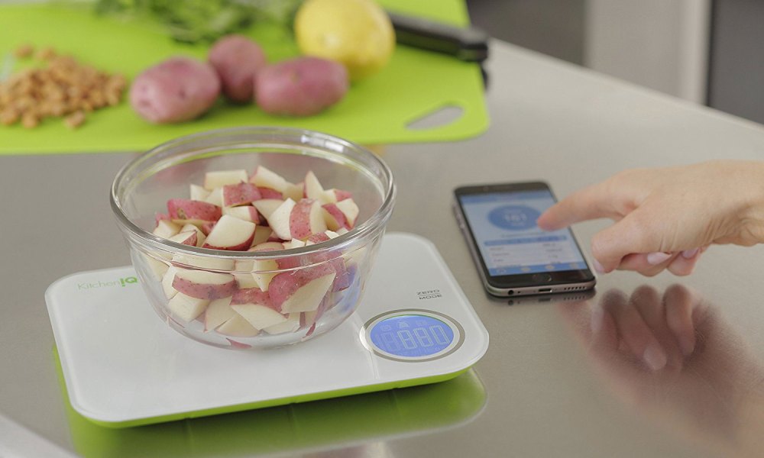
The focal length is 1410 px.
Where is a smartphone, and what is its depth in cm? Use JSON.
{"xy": [519, 241], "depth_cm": 88.9}
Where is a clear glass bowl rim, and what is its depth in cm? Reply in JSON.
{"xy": [226, 254], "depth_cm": 71.2}
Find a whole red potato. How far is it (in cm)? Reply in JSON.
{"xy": [300, 86], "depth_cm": 106.9}
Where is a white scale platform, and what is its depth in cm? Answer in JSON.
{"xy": [225, 379], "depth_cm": 74.2}
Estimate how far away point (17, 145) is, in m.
1.043
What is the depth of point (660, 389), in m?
0.760
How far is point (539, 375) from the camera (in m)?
0.775
